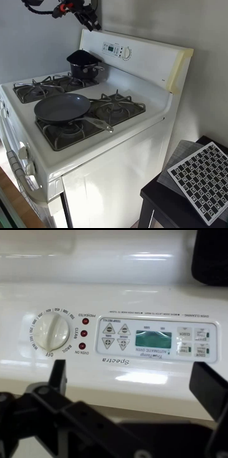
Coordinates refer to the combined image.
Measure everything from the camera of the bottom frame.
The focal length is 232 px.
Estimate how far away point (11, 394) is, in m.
0.109
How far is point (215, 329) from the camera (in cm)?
28.4
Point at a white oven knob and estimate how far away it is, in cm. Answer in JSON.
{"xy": [52, 330], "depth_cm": 30.5}
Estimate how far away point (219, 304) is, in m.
0.290
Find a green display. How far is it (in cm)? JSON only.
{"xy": [153, 340], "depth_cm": 29.5}
